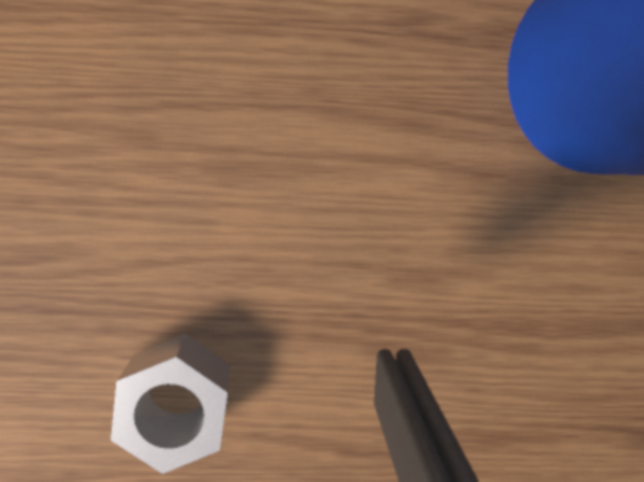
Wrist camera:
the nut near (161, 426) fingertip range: 76 mm
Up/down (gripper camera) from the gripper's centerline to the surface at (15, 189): up
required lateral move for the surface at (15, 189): left
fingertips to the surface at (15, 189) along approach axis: 37 mm
